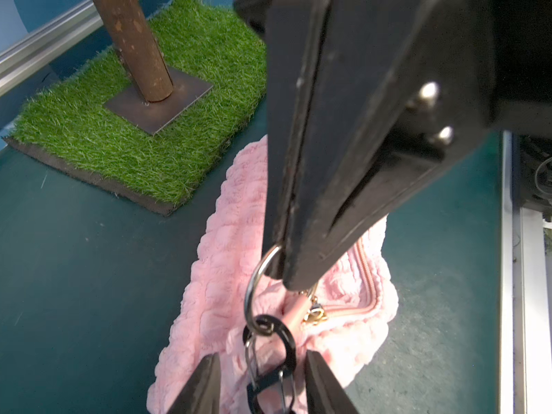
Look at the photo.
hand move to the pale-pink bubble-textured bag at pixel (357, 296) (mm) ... 47 right, then 3 up, then 25 forward
